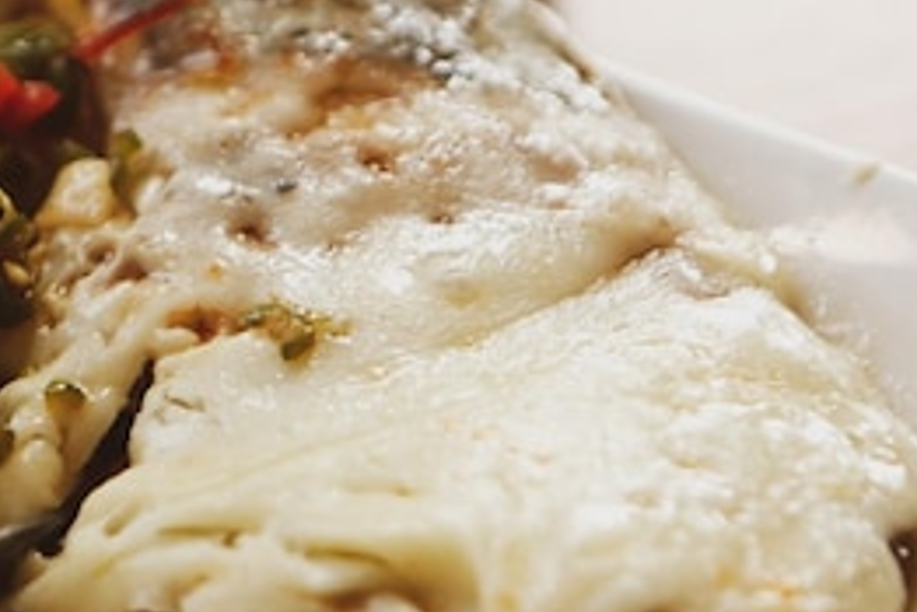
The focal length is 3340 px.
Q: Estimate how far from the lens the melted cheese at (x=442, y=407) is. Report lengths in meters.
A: 0.395 meters
